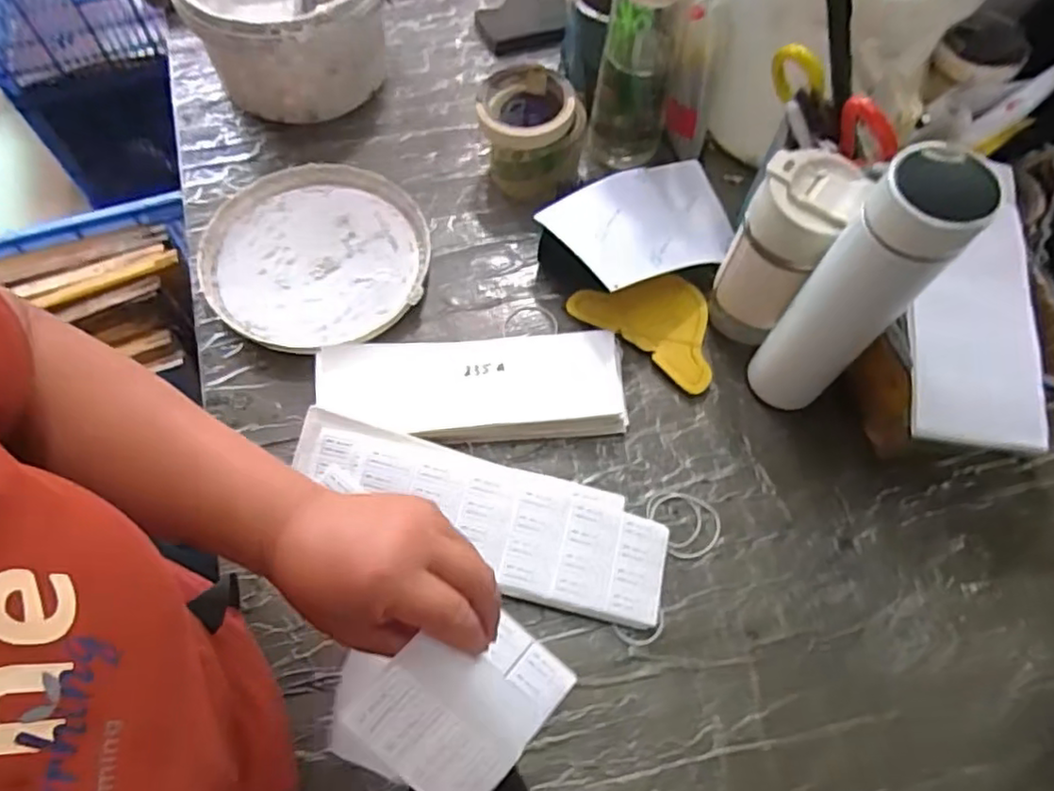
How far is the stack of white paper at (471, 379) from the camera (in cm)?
56.2
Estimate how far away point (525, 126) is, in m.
0.596
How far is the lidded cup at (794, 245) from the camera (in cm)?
53.3
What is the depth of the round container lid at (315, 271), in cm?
62.4
